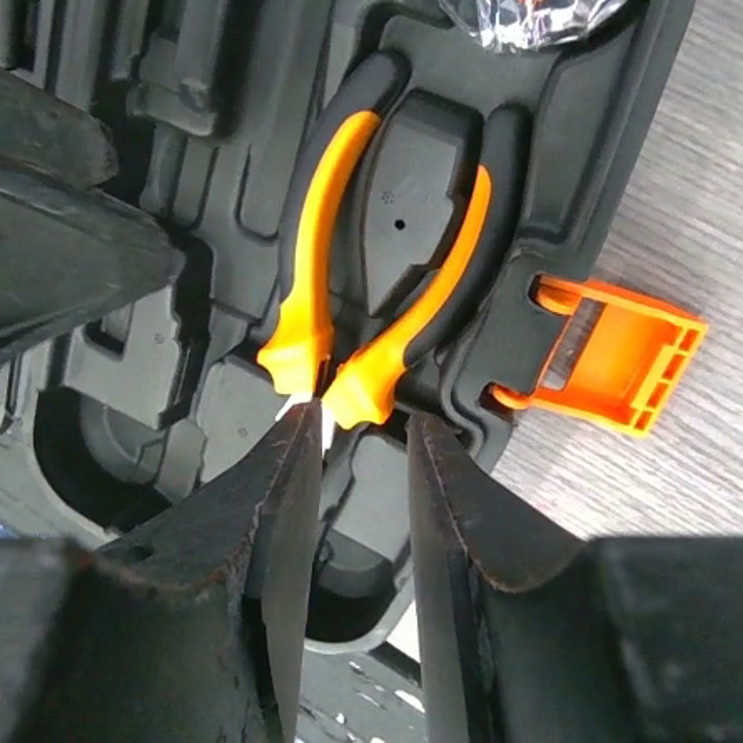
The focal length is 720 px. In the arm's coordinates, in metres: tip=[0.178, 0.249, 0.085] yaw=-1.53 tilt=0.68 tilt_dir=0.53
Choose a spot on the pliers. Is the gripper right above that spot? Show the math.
Pliers: at (359, 396)
Going straight down, the gripper lands at: (425, 363)
Offset right in the image: about -0.016 m
Offset up in the image: about -0.009 m
Image right, in the arm's axes = (cos(yaw), sin(yaw)) = (cos(-1.53), sin(-1.53)) = (0.041, -0.999)
Image up, in the arm's axes = (-sin(yaw), cos(yaw)) = (0.999, 0.041)
Move = offset right * image right + offset up * image up = -0.016 * (0.041, -0.999) + (-0.009) * (0.999, 0.041) = (-0.010, 0.016) m
New position = tip + move = (0.178, 0.249) + (-0.010, 0.016) = (0.168, 0.265) m
Length of the move = sqrt((-0.010)^2 + 0.016^2) = 0.019 m
Lined up (within 0.02 m)? 0.019 < 0.02, so yes
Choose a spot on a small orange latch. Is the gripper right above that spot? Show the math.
Small orange latch: at (645, 338)
Going straight down, the gripper lands at: (425, 363)
Offset right in the image: about 0.053 m
Offset up in the image: about 0.006 m
Image right, in the arm's axes = (cos(yaw), sin(yaw)) = (cos(-1.53), sin(-1.53)) = (0.041, -0.999)
Image up, in the arm's axes = (-sin(yaw), cos(yaw)) = (0.999, 0.041)
Move = offset right * image right + offset up * image up = 0.053 * (0.041, -0.999) + 0.006 * (0.999, 0.041) = (0.008, -0.053) m
New position = tip + move = (0.178, 0.249) + (0.008, -0.053) = (0.186, 0.196) m
Length of the move = sqrt(0.008^2 + (-0.053)^2) = 0.054 m
Lined up (within 0.02 m)? 0.054 >= 0.02, so no
